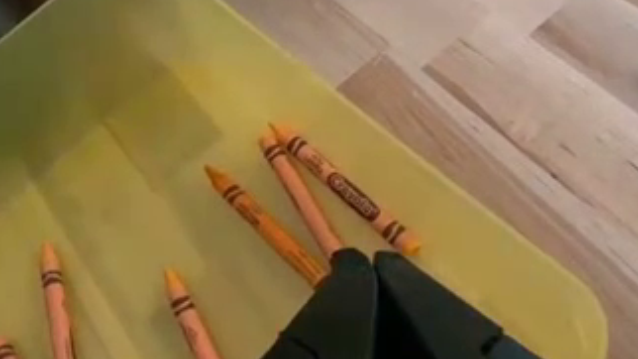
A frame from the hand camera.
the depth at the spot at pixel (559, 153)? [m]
0.267
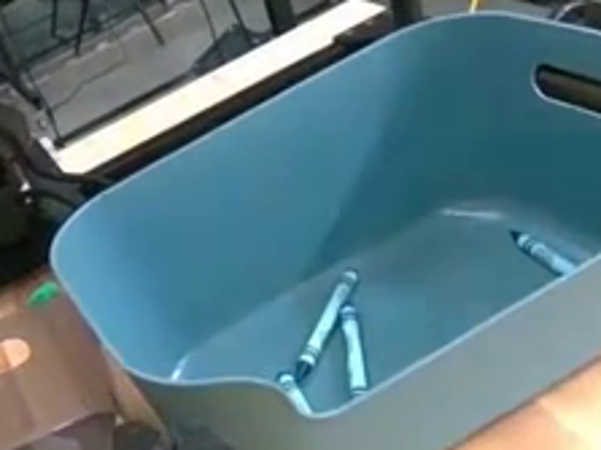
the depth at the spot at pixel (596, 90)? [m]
0.474
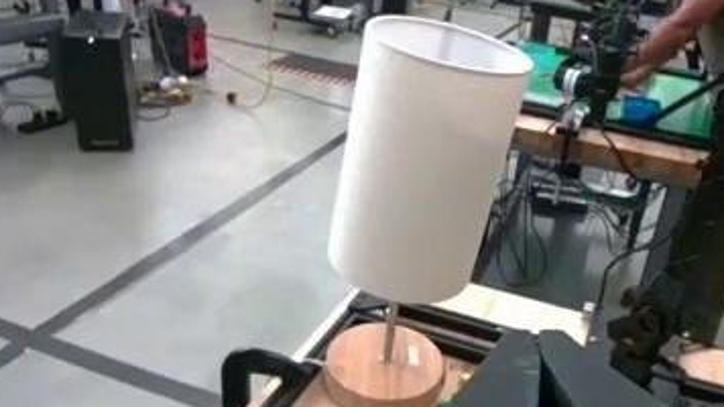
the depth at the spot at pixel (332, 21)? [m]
6.234
